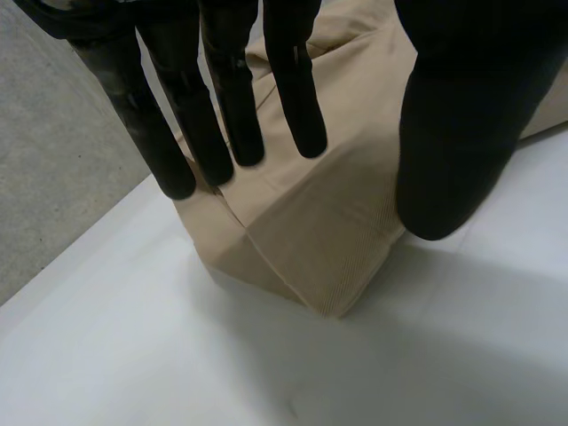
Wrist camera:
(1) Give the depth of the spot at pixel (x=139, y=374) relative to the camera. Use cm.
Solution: About 28.4 cm.
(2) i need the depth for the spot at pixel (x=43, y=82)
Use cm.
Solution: Depth: 48.4 cm.
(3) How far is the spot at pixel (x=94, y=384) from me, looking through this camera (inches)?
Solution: Estimated at 11.6 in.
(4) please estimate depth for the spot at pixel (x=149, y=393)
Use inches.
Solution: I'd estimate 10.5 in.
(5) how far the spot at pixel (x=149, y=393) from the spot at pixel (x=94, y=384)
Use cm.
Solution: 6.6 cm or so.
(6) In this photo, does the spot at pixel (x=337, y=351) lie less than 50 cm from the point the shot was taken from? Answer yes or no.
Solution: Yes
